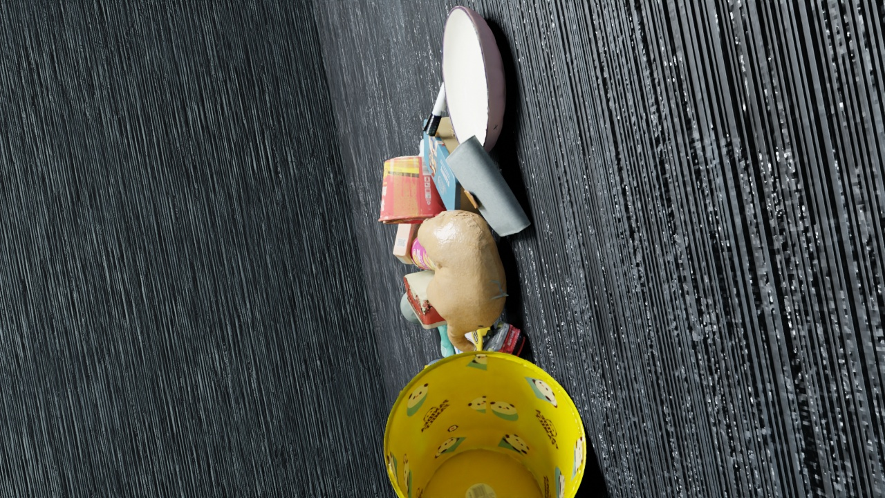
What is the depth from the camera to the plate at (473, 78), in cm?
82.2
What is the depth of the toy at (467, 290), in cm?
90.1
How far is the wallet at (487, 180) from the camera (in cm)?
81.2
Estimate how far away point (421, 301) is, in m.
1.198
